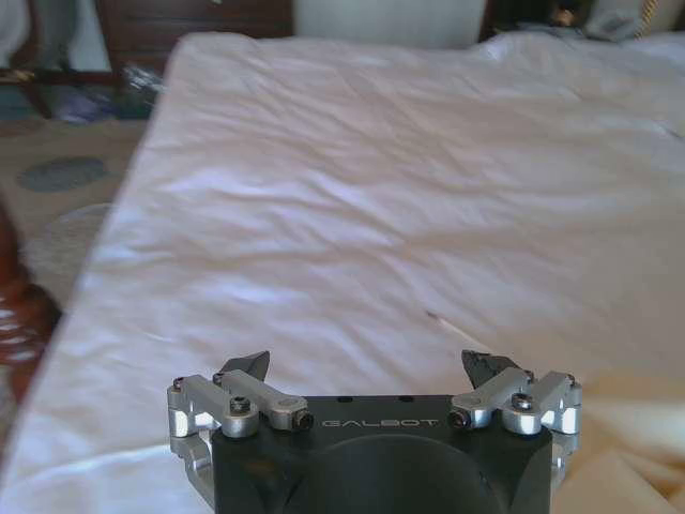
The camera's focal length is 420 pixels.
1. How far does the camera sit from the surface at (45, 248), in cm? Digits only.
143.1
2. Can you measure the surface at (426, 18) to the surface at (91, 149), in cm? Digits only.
255.9
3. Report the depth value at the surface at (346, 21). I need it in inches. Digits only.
123.0
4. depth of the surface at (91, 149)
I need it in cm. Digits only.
214.0
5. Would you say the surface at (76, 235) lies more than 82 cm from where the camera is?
Yes.
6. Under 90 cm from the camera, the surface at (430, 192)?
Yes.
